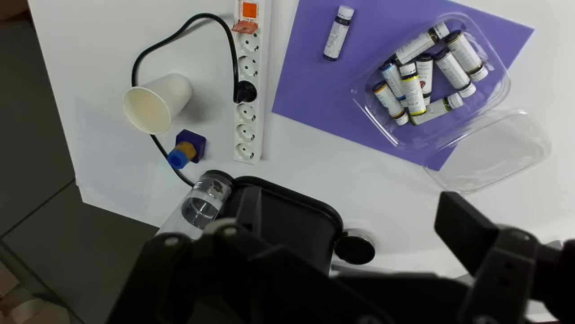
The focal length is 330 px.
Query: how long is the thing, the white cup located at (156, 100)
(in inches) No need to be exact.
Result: 5 inches
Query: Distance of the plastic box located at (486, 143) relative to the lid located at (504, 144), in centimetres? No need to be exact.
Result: 3 centimetres
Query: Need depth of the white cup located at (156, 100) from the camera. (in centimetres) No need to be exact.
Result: 57 centimetres
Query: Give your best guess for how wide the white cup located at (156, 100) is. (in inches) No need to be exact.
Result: 3 inches
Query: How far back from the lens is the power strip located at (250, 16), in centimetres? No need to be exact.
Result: 51 centimetres
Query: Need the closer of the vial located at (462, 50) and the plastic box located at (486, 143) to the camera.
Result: the vial
